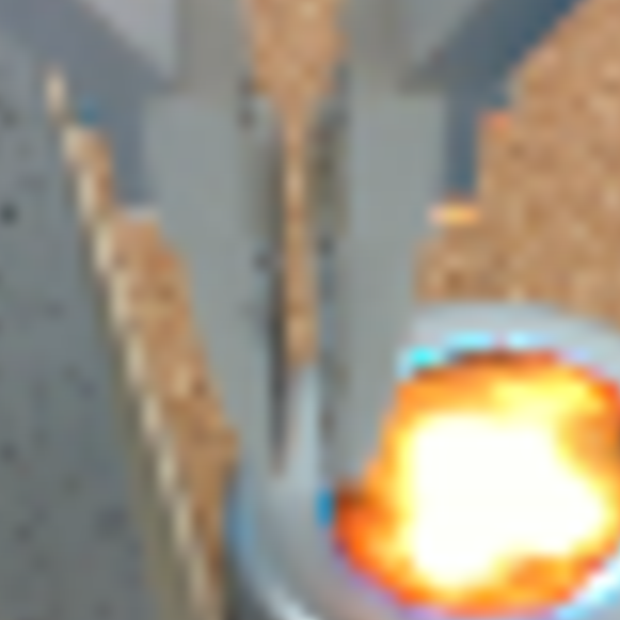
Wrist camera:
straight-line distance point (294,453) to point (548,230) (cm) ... 10
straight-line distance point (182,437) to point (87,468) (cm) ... 104
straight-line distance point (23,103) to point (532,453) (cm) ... 89
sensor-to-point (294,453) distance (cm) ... 22
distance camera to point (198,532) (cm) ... 25
